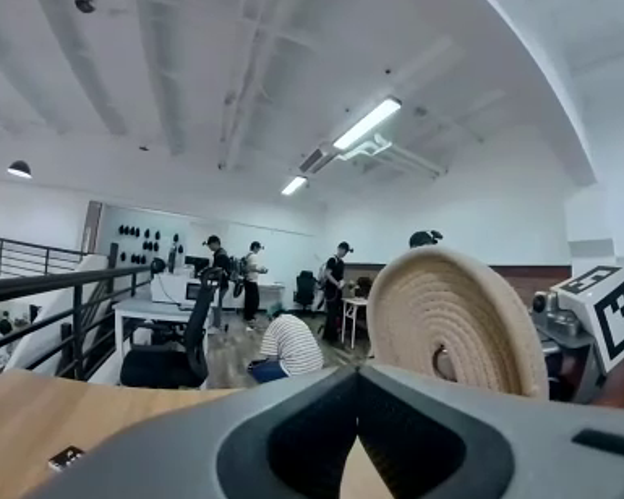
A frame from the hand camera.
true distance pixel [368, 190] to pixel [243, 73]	10.5ft
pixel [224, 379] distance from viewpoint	7.7ft
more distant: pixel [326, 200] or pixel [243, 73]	pixel [326, 200]
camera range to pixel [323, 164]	11.8ft
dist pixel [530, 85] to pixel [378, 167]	11.5ft
